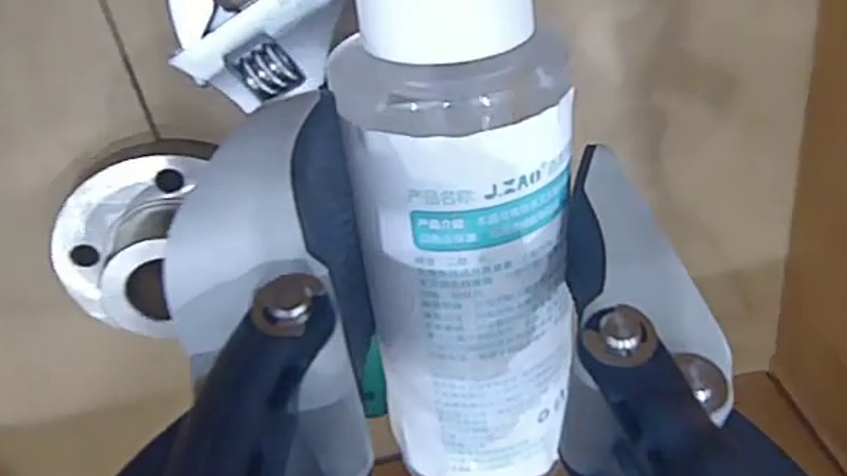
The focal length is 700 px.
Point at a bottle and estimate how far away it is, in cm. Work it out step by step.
Location: (455, 97)
Endpoints: (345, 126), (570, 85)
Size in the image = sqrt((570 - 345)^2 + (126 - 85)^2) = 229 px
Physical size ≈ 3.5 cm
Distance = focal length * physical size / size in the image = 700 * 3.5 / 229 = 10.7 cm
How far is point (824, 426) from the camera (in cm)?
22.4
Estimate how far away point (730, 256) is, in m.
0.227
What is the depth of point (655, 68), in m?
0.194
